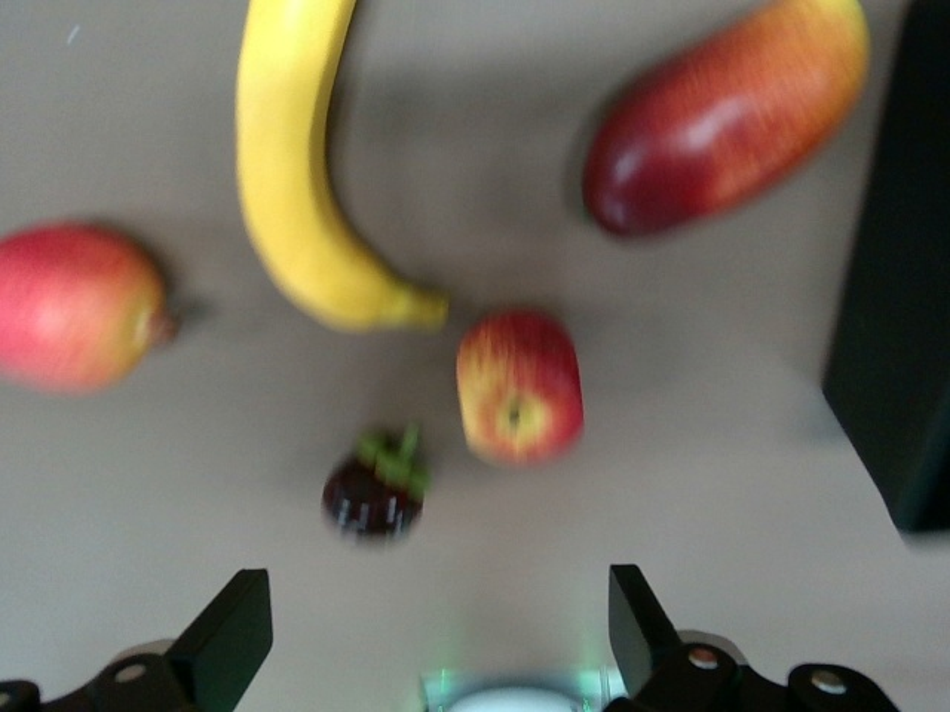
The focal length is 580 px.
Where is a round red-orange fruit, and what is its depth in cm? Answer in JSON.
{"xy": [73, 304], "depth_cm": 24.7}
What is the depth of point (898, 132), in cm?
25.1
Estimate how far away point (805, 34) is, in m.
0.202
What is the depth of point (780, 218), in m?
0.288
